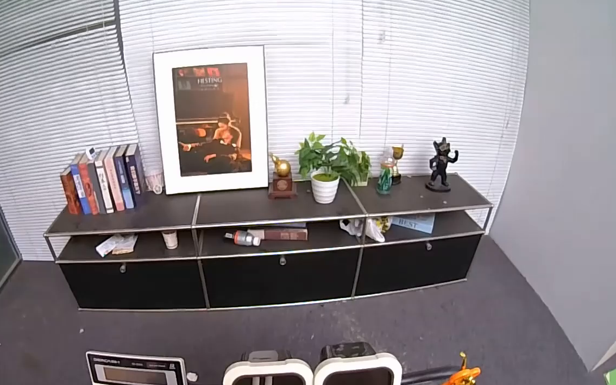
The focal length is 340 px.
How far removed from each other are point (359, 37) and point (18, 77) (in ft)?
5.67

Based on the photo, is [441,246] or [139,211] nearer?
[139,211]

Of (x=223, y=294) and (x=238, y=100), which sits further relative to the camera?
(x=223, y=294)

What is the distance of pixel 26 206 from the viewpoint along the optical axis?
4.934 ft

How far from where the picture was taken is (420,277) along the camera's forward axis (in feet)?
5.31

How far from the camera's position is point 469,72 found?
159.5 centimetres

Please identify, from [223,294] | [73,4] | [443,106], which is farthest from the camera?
[223,294]

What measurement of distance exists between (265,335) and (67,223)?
1078mm

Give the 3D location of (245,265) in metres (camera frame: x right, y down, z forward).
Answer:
(-0.335, 0.396, 1.756)

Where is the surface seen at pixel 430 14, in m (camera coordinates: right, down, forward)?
(0.641, -0.878, 1.422)

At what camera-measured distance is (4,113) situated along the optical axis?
120.9 centimetres

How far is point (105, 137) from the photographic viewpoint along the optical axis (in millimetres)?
1421

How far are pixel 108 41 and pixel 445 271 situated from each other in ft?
6.67

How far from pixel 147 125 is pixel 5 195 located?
1.11 meters

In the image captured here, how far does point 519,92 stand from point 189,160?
1.91m

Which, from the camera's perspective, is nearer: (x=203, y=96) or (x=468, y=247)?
(x=203, y=96)

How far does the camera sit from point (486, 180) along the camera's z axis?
6.078 feet

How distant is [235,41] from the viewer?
1371 millimetres

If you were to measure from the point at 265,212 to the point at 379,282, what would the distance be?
2.142 feet

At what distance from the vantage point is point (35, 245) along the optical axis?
64.27 inches

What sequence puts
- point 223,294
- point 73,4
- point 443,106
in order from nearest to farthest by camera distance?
point 73,4
point 443,106
point 223,294

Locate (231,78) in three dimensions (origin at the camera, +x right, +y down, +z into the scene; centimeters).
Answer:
(-32.9, -51.6, 142.4)

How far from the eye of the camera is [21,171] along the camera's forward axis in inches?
54.99
